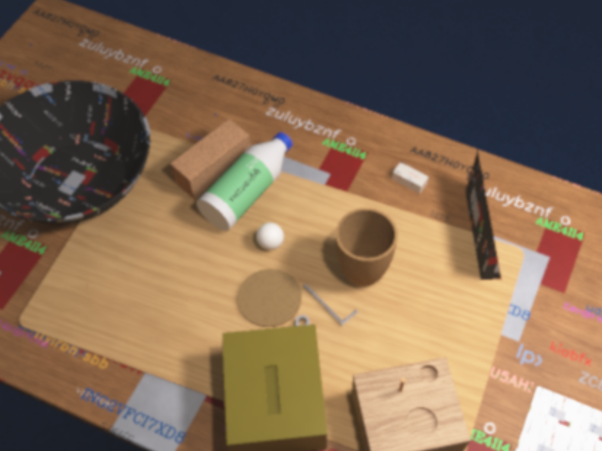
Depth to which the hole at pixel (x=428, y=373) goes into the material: 1.0 centimeters
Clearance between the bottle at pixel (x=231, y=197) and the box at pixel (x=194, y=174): 1.0 centimeters
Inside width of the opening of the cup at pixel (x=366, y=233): 7.6 centimeters
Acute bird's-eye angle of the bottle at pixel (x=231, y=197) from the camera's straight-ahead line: 39 degrees
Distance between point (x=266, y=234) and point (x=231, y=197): 7.3 centimeters
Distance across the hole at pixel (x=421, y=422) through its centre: 3.9 centimeters
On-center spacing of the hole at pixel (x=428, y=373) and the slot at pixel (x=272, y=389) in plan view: 20.0 centimeters
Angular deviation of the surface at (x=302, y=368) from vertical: 90 degrees
